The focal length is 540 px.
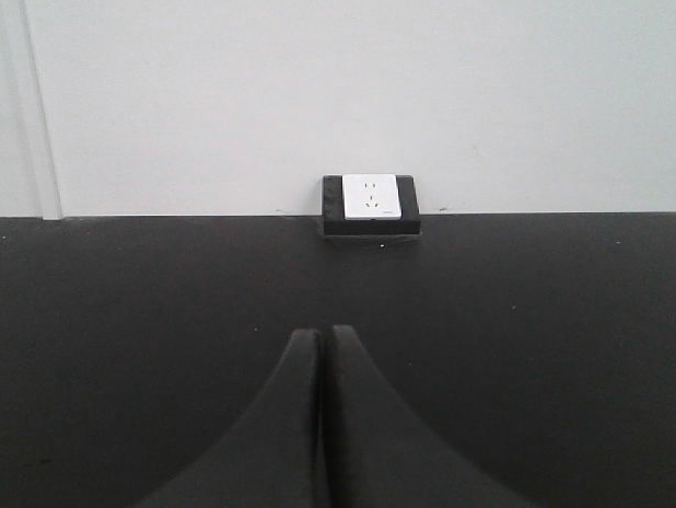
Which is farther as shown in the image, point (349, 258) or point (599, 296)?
point (349, 258)

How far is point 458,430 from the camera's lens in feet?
1.48

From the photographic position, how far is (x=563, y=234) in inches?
32.62

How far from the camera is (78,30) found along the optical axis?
0.75 meters

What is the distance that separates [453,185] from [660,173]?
0.34m

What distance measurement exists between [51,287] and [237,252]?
0.23 m

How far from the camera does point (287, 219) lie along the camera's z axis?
2.861 feet

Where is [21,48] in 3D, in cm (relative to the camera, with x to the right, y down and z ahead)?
(-45.6, -29.6, 75.7)

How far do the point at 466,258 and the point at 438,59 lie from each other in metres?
0.30

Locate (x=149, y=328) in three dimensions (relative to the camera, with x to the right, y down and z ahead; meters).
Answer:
(-0.202, 0.080, 0.580)

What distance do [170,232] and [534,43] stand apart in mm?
612

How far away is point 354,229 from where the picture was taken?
2.658ft

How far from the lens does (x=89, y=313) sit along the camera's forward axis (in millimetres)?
606

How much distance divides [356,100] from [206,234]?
30.7 centimetres

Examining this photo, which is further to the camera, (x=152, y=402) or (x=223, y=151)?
(x=223, y=151)

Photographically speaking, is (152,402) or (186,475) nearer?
(186,475)

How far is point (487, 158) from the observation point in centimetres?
87.0

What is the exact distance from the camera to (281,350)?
548 millimetres

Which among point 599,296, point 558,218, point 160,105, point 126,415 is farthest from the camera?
point 558,218

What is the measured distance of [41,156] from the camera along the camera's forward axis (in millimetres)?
827

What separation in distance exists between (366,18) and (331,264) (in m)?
0.36

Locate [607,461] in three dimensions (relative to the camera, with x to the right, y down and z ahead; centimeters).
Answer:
(20.4, 15.6, 42.5)

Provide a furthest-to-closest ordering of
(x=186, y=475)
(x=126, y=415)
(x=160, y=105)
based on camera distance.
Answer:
(x=160, y=105) > (x=126, y=415) > (x=186, y=475)
